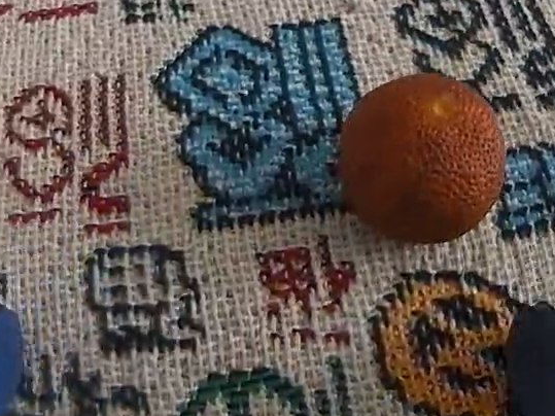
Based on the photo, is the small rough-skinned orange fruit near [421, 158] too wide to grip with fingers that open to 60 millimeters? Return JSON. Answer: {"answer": false}
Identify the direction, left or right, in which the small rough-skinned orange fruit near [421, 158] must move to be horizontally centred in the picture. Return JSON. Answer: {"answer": "left"}
